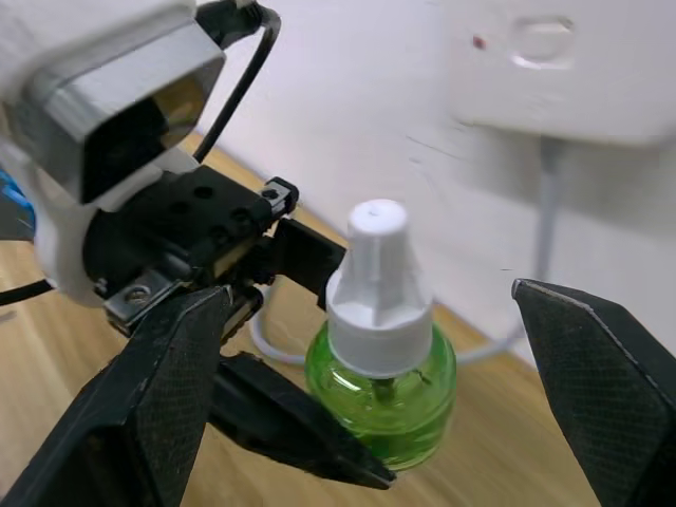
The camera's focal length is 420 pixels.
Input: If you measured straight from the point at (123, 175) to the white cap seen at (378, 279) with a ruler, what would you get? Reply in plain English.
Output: I'd say 6.7 centimetres.
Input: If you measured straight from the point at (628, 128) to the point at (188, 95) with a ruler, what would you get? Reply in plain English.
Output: I'd say 15.6 centimetres.
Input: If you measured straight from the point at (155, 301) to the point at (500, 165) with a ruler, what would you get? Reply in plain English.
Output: I'd say 19.2 centimetres.
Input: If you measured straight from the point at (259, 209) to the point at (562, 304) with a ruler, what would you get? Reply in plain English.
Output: I'd say 9.2 centimetres.
